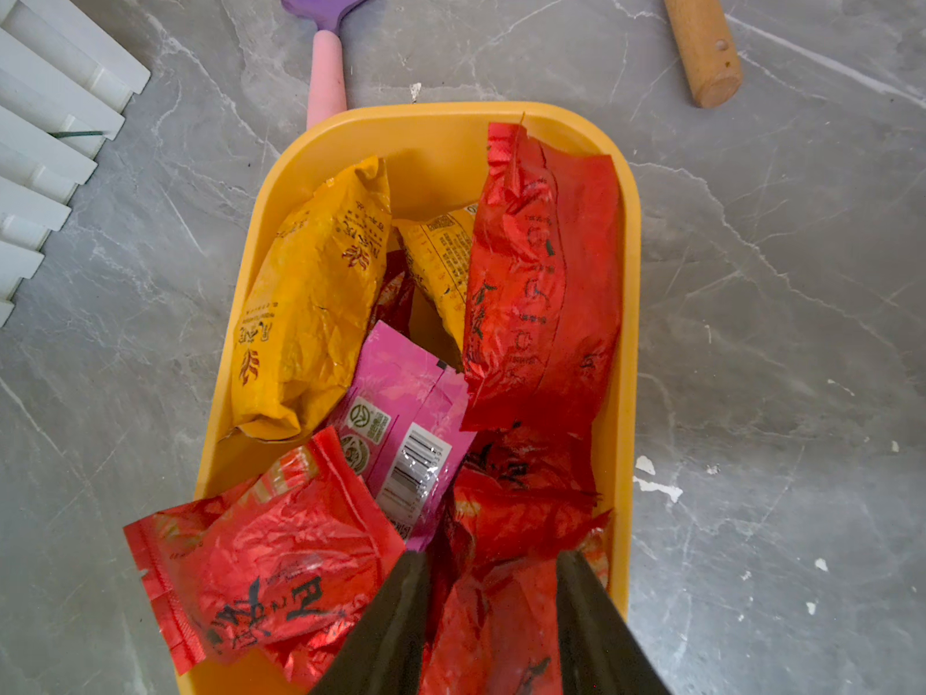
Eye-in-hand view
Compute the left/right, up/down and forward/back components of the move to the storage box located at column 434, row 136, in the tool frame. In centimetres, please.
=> The gripper should go 2.4 cm left, 9.0 cm up and 13.3 cm forward.
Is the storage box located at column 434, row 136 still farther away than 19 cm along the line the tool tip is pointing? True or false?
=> false
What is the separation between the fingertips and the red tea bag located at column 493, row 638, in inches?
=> 0.8 in in a straight line.
